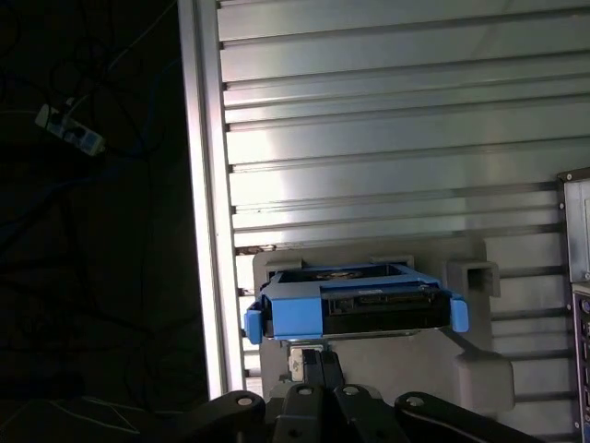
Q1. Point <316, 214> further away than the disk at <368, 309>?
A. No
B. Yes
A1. B

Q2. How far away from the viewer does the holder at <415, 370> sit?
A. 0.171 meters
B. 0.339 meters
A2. B

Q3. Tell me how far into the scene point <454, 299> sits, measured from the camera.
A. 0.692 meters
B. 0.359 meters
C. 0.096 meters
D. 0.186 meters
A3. D

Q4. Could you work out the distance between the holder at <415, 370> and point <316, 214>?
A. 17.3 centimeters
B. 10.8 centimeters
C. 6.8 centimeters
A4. A

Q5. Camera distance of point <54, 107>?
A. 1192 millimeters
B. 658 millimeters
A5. A

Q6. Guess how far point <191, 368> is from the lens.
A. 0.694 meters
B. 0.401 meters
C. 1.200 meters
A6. C

